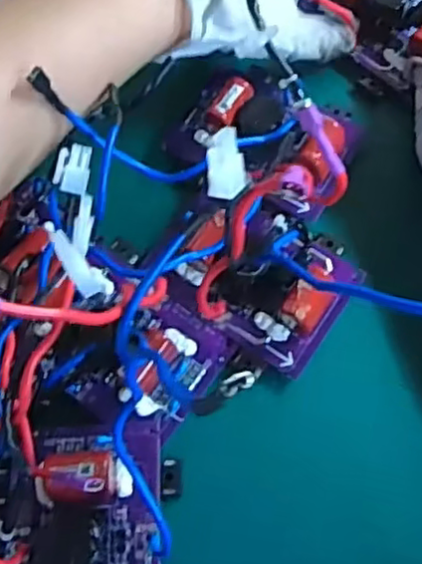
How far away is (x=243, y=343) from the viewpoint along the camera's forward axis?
329 mm

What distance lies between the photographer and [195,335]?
331 mm

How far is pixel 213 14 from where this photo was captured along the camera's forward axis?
1.065 feet

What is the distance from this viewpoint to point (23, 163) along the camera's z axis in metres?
0.287

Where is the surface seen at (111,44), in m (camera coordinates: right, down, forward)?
(-0.042, -0.103, 0.290)

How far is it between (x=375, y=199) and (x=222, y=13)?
137 mm

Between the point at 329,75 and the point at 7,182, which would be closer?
the point at 7,182

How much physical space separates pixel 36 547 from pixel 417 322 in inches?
7.78

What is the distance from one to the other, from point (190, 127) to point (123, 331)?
188mm

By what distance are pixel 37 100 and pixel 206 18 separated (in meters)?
0.098

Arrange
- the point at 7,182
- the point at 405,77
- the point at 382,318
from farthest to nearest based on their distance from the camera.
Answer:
the point at 405,77
the point at 382,318
the point at 7,182

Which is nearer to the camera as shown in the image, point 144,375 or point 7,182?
point 7,182

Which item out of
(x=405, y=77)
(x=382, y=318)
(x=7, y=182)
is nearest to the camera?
(x=7, y=182)

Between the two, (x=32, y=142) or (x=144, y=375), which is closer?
(x=32, y=142)

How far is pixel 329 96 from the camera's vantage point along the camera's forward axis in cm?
38.2

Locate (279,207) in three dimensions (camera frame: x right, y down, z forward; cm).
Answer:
(3.6, -3.9, 34.7)

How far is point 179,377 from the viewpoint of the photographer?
0.324 meters

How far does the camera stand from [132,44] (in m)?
0.300

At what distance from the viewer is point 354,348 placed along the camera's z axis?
32.5 cm

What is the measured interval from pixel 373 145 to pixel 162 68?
0.450 feet

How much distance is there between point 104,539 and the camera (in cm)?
30.0

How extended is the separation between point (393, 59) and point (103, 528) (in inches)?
11.37

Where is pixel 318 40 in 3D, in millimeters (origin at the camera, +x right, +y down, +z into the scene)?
(60, -134, 362)
